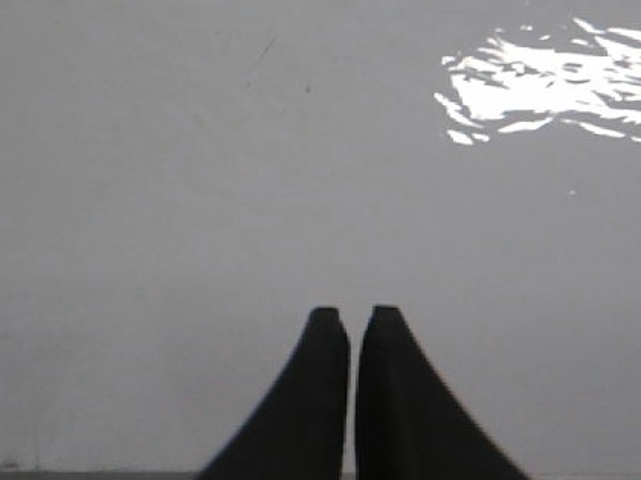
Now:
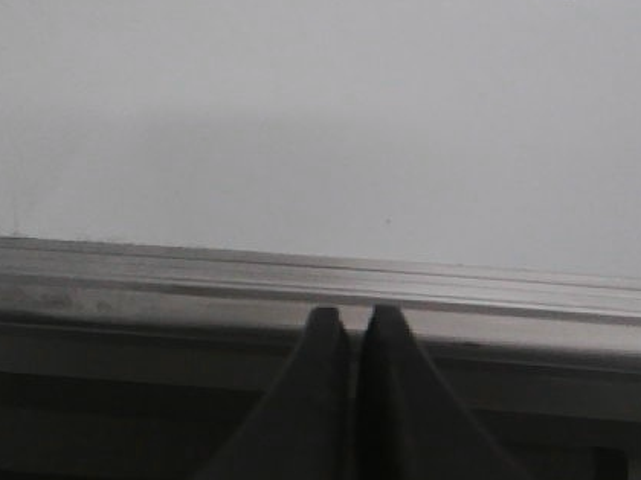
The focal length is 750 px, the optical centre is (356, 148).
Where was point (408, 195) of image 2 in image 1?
hidden
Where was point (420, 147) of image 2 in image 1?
hidden
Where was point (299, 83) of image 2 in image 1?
[295, 302]
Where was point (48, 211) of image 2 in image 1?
[67, 442]
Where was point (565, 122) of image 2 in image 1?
[538, 324]
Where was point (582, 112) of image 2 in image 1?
[552, 313]
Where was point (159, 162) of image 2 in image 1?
[170, 387]
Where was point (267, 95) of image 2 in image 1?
[267, 315]
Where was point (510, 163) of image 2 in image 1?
[492, 366]
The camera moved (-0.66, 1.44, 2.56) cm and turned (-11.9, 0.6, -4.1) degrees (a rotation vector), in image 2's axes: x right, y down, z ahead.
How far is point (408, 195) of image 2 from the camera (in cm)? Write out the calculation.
Match in image 1: hidden, so can't triangulate
Estimated depth ≈ 19.1 cm
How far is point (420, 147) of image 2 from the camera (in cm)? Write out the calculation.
Match in image 1: hidden, so can't triangulate
Estimated depth ≈ 19.2 cm
